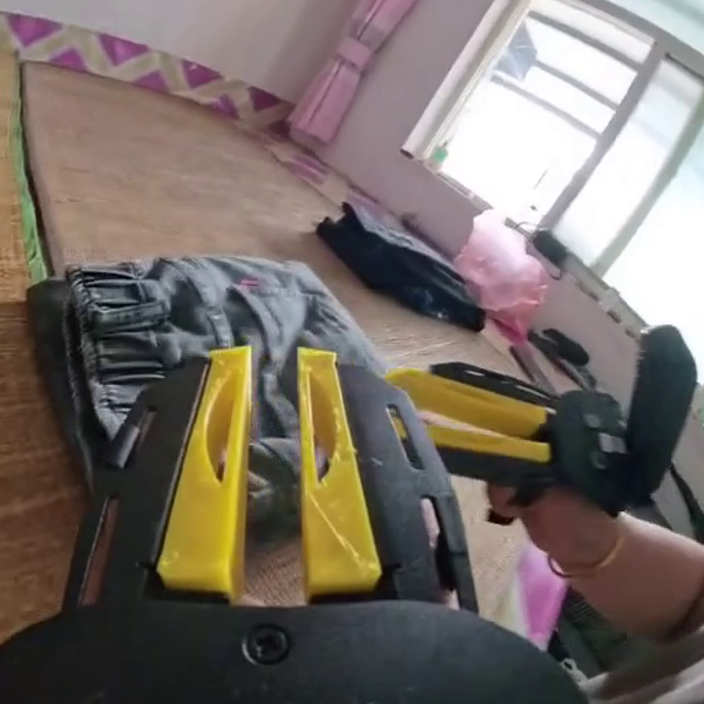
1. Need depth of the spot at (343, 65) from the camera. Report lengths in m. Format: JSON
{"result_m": 2.34}
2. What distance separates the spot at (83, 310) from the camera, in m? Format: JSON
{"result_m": 0.34}
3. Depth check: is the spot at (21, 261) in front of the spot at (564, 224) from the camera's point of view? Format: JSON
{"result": true}
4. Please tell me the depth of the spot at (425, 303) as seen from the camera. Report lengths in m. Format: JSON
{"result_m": 1.15}
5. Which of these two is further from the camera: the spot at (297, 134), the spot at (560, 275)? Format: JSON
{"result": "spot at (297, 134)"}
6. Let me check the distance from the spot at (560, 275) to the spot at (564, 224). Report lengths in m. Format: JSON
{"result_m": 0.34}
